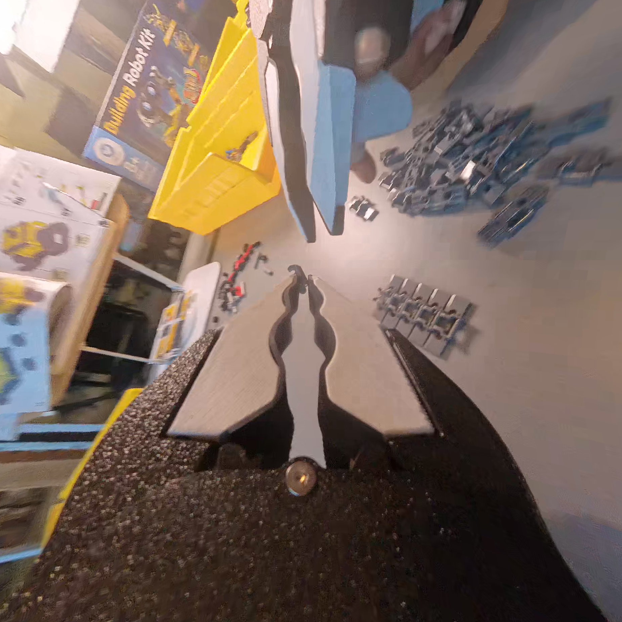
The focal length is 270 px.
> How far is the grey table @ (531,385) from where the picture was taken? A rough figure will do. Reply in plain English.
The camera sees the grey table @ (531,385) at a depth of 5in.
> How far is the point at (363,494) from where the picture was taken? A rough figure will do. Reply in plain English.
The camera sees the point at (363,494) at a depth of 2in.
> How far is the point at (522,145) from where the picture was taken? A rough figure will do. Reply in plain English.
The camera sees the point at (522,145) at a depth of 6in.
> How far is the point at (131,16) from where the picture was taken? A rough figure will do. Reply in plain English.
The camera sees the point at (131,16) at a depth of 20in.
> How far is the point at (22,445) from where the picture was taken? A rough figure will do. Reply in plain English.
The camera sees the point at (22,445) at a depth of 75in.
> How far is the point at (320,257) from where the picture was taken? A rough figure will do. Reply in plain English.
The camera sees the point at (320,257) at a depth of 11in.
